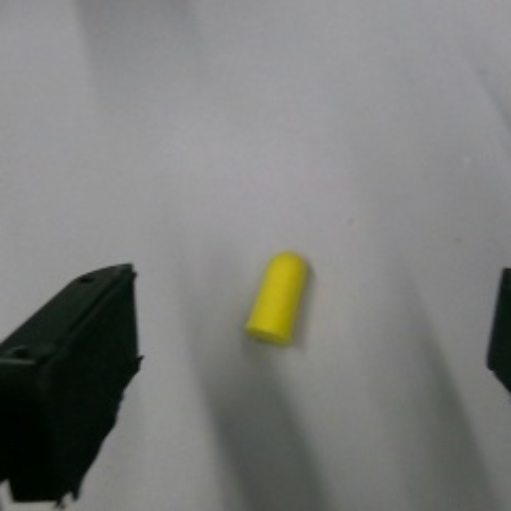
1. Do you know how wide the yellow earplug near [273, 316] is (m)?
Around 0.011 m.
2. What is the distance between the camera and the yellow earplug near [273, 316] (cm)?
Around 12.0 cm.
